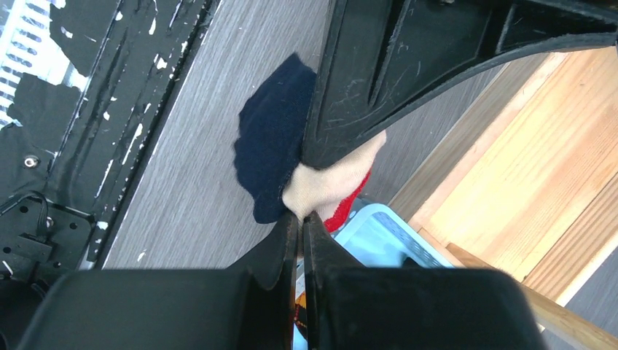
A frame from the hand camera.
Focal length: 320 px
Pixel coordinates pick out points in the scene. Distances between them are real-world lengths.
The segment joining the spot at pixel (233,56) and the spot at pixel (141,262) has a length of 219 millimeters.
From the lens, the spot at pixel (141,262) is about 310 millimeters away.
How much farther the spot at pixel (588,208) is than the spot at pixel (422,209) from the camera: 99 millimeters.
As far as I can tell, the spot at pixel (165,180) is 300 millimeters from the camera.
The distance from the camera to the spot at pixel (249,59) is 296 millimeters.
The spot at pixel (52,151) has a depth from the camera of 273 millimeters.
